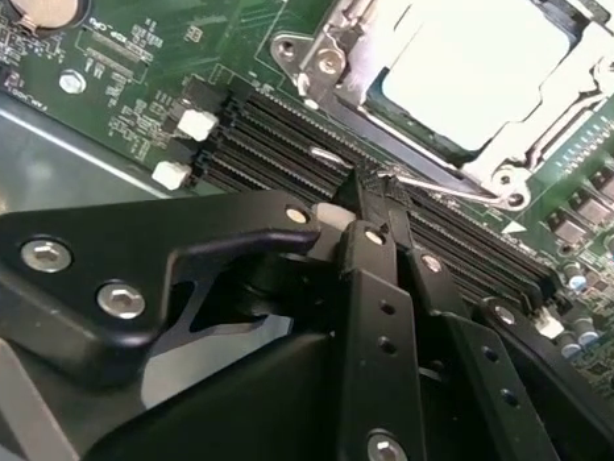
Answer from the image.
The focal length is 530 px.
From this vantage point, how far off is the surface at x=166, y=24? No need to be exact. Spell it out. sixteen centimetres
From this vantage point, how far off is the surface at x=133, y=293? No need to be exact. Spell it out. seven centimetres
From this vantage point, how far off is the surface at x=419, y=216? No need to be exact. Spell it out. nineteen centimetres
